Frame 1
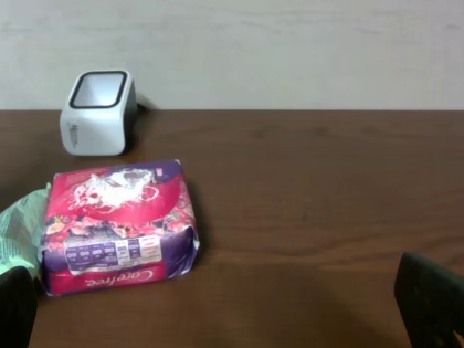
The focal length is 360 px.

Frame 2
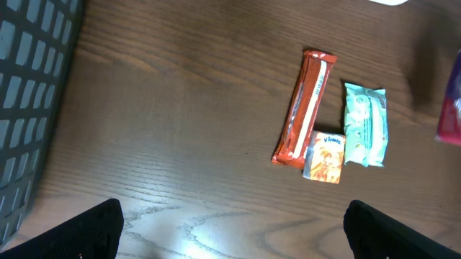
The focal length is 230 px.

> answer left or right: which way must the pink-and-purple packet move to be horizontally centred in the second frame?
left
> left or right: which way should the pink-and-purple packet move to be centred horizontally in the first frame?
right
